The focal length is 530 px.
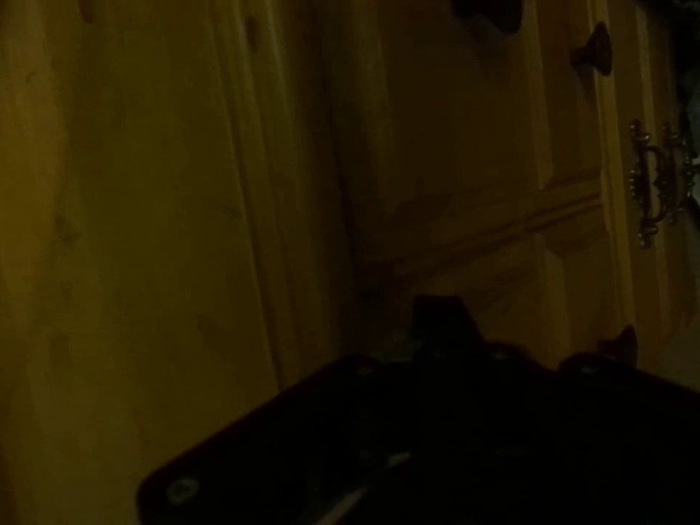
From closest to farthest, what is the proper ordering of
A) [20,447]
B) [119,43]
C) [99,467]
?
[119,43], [99,467], [20,447]

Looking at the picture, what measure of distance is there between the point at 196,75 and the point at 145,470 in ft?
0.468

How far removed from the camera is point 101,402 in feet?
0.684

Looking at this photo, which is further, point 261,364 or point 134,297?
point 134,297

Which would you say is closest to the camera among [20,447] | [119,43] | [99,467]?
[119,43]

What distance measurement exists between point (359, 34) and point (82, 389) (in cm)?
17.3

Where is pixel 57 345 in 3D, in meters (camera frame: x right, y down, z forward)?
(-0.123, 0.035, 0.223)

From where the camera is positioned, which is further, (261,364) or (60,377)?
(60,377)

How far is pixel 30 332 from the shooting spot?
0.239m

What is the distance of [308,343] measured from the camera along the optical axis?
138mm

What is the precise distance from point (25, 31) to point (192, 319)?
122mm

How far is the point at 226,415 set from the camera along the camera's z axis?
0.157 metres

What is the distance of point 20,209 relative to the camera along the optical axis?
0.720ft

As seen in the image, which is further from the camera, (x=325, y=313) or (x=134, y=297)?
(x=134, y=297)

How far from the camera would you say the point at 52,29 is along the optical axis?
0.177m

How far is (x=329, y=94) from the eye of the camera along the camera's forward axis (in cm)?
14.5

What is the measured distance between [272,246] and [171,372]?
6.5 cm

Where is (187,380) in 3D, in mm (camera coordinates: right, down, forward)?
(-51, 37, 166)

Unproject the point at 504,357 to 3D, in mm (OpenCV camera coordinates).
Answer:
(36, 22, 127)

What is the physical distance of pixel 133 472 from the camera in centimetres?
20.4

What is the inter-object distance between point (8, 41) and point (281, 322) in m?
0.157

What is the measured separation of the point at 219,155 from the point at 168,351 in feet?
0.226

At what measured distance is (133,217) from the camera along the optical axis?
0.551ft
